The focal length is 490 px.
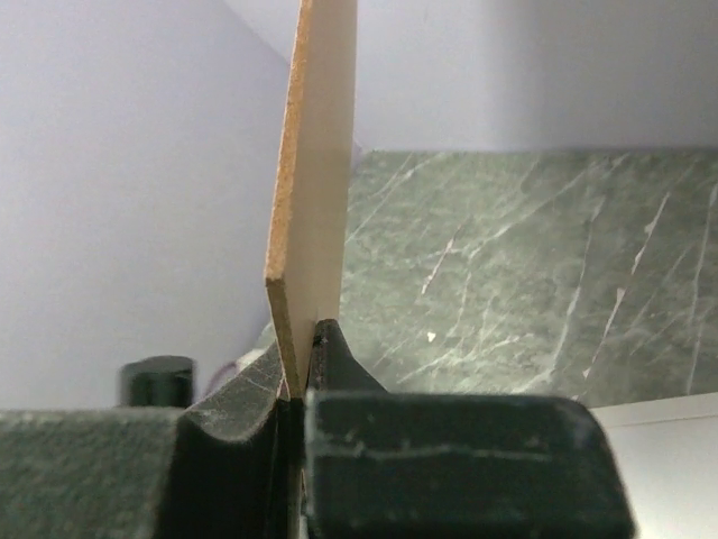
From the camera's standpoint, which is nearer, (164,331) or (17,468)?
(17,468)

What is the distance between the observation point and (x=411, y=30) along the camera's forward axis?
56.0cm

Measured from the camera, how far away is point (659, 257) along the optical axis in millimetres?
467

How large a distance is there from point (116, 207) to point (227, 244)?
6.94 inches

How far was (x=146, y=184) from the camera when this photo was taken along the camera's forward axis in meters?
0.676

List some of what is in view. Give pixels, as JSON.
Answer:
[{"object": "board", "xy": [314, 168]}]

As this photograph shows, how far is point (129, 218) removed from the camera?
67.0 centimetres

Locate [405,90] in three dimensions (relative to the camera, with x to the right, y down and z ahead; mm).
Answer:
(63, -245, 670)

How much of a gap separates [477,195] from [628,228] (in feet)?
0.659

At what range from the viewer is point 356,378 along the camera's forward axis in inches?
3.71

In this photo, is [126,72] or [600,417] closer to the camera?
[600,417]

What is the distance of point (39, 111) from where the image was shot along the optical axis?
0.579m

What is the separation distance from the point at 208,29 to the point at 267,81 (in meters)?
0.116

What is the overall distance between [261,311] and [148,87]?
1.282ft

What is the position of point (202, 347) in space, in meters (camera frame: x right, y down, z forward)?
(-0.254, 0.126, 0.775)

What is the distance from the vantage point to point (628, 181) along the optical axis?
1.728 feet

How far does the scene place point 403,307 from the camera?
2.100 feet

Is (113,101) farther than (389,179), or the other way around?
(389,179)
